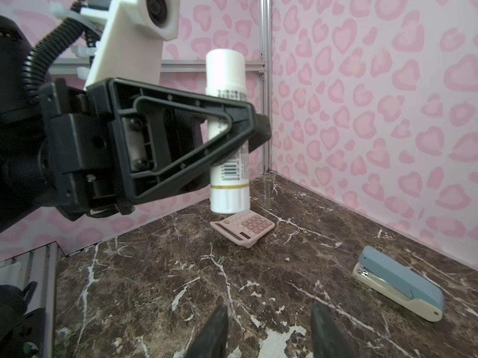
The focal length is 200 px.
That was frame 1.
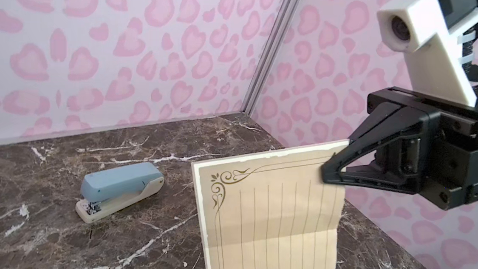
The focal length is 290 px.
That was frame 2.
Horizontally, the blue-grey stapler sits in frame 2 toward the left.
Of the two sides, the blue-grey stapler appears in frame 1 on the right.
